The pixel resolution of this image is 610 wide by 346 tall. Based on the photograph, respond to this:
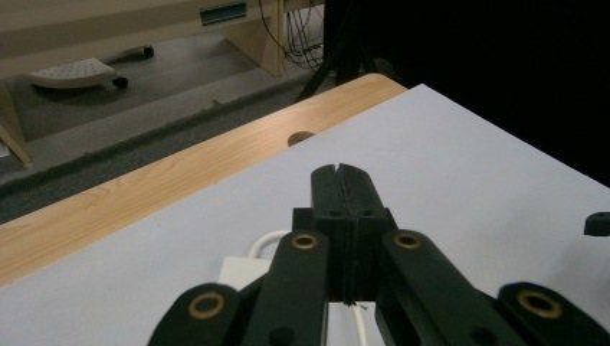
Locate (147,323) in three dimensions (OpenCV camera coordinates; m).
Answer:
(-0.132, 0.125, 0.259)

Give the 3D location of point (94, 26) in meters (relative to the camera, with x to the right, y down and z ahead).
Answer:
(-0.723, -0.501, 1.060)

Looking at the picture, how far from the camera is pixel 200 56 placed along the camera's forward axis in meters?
1.787

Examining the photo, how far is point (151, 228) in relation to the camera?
32.0 cm

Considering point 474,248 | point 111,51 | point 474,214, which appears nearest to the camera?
point 474,248

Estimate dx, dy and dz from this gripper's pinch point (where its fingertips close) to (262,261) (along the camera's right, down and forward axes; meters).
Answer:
(-0.047, 0.071, 0.163)

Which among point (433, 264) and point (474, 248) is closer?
point (433, 264)

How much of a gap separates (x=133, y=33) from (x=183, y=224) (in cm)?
111.5

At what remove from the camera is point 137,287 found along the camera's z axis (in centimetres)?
27.8

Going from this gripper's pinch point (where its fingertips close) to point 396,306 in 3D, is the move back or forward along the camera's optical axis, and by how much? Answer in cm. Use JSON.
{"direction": "back", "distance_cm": 4.4}

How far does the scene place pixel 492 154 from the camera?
16.80 inches

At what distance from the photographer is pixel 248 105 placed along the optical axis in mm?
1496

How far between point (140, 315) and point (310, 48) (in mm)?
1729

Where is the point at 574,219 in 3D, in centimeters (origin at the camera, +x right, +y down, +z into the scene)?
(31.2, 5.4, 35.8)

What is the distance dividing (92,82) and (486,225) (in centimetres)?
168.1

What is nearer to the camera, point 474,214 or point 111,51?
point 474,214

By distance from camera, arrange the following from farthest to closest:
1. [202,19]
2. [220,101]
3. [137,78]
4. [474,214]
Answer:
1. [137,78]
2. [220,101]
3. [202,19]
4. [474,214]

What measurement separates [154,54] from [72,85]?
0.510 meters

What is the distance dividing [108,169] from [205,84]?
64.8cm

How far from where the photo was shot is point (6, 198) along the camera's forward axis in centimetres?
108.1

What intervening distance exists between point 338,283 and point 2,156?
1532 millimetres

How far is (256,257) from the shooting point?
0.975 ft

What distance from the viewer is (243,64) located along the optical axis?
175.1 cm

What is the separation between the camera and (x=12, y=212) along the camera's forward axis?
3.425 ft

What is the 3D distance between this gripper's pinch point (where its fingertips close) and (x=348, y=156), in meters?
0.302

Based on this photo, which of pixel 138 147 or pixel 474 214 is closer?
pixel 474 214

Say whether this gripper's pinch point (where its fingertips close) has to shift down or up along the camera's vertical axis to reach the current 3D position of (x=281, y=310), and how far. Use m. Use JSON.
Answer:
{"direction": "down", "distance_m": 0.016}
